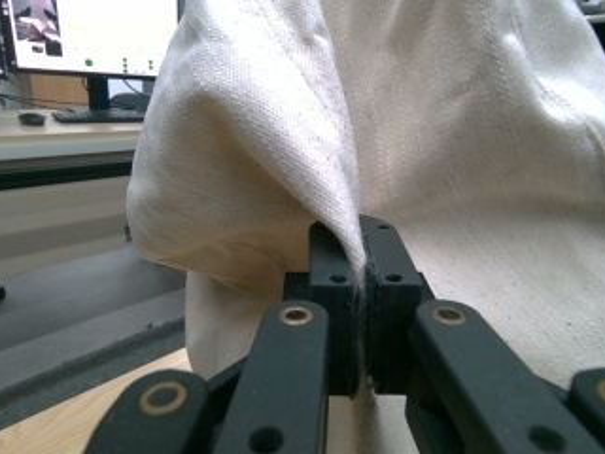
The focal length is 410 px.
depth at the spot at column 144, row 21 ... 1.659 m
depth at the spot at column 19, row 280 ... 1.872 m
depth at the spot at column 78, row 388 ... 1.314 m
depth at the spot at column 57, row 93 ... 1.813 m
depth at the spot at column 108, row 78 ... 1.637 m
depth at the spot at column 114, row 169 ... 1.123 m
